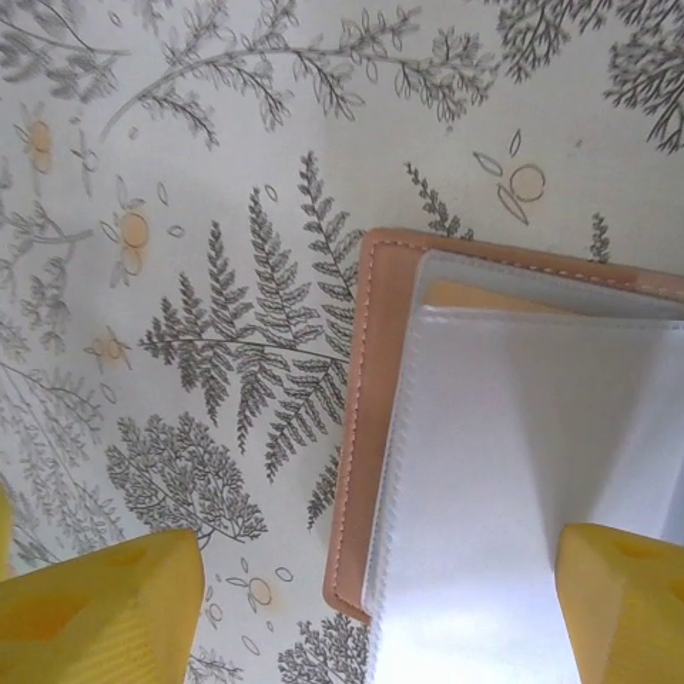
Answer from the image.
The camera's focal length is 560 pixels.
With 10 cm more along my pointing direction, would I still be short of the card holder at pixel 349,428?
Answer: no
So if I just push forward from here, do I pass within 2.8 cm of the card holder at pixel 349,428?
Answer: yes
